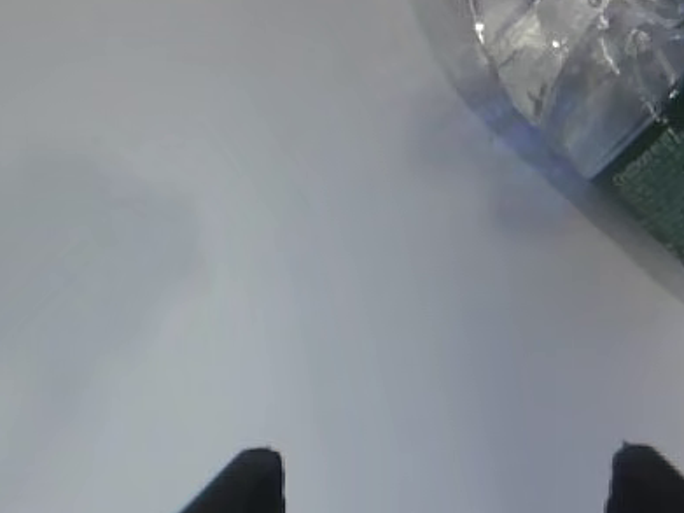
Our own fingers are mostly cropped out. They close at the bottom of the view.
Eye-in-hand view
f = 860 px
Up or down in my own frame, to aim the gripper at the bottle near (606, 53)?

up

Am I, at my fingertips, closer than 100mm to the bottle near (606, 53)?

no

